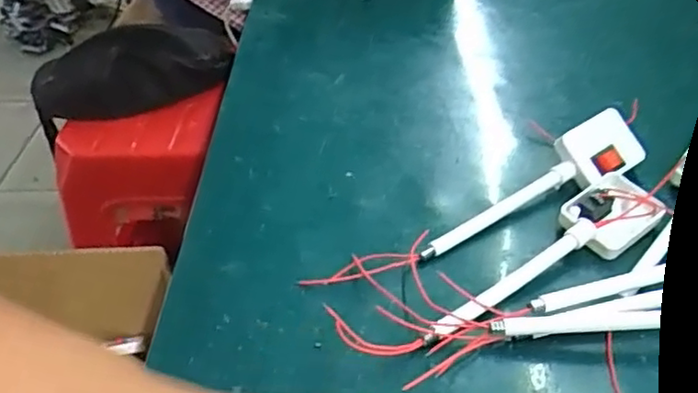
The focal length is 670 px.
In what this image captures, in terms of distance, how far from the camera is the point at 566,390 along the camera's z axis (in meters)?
0.295

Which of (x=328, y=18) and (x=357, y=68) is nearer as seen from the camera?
(x=357, y=68)

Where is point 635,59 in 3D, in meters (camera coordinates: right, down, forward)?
(0.209, -0.100, 0.488)

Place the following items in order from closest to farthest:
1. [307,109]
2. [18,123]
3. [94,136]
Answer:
[307,109] < [94,136] < [18,123]

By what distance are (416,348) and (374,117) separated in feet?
0.651

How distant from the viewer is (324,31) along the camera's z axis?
0.564m

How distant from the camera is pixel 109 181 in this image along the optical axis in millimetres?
862

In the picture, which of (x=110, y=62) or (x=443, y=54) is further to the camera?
(x=110, y=62)

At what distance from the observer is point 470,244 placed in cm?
36.9

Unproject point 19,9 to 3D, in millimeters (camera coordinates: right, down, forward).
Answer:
(-1031, -585, 2091)

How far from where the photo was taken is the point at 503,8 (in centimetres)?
58.0

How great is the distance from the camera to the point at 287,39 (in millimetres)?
556

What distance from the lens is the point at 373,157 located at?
1.401ft

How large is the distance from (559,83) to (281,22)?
0.245 meters

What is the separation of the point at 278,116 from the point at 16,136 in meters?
1.771

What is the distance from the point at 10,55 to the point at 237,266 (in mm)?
2051

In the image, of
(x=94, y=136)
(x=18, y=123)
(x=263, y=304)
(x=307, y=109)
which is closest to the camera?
(x=263, y=304)

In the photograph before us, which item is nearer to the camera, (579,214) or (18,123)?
(579,214)

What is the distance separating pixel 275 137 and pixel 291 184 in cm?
5.0

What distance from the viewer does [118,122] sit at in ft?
2.990

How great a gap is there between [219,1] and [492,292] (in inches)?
35.13

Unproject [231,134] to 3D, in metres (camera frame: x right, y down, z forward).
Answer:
(-0.080, -0.042, 0.456)

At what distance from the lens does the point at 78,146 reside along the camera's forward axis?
848 mm
